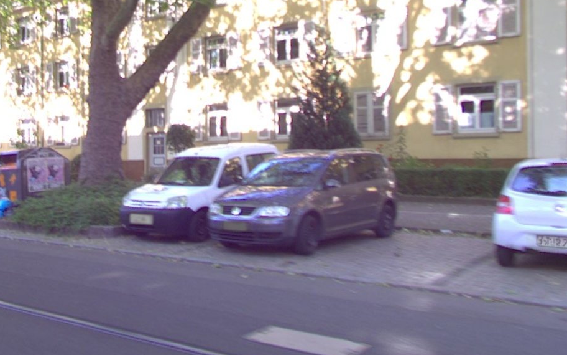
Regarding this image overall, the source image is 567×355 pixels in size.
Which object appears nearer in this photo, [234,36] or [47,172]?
[47,172]

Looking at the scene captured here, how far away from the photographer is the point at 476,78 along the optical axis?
21748 millimetres

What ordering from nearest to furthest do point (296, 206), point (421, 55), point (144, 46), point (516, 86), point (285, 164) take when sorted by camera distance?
point (296, 206) → point (285, 164) → point (516, 86) → point (421, 55) → point (144, 46)

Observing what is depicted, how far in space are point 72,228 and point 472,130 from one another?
1442cm

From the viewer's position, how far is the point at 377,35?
2819 cm

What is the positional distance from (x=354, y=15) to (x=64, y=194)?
14.1 metres

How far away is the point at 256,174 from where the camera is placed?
1092 centimetres

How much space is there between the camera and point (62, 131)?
107 feet

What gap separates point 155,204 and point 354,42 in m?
14.7

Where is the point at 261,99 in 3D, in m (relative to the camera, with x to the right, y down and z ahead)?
(-0.92, -3.10, 25.61)

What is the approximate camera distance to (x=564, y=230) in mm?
8752

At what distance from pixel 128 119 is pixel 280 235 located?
21.1 ft

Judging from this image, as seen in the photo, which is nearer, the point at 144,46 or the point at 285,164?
the point at 285,164

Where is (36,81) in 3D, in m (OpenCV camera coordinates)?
(-13.74, -5.20, 32.72)

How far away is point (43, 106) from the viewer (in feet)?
107

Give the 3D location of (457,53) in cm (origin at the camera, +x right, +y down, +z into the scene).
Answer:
(563, -402, 2197)

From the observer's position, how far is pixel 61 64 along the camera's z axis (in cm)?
3229

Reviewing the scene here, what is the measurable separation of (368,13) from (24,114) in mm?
19925

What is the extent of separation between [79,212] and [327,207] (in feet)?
16.6

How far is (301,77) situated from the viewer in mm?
21623

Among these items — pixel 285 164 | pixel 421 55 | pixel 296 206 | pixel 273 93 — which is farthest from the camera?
pixel 273 93

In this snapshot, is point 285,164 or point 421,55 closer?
point 285,164

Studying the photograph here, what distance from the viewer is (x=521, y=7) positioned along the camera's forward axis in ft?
69.0
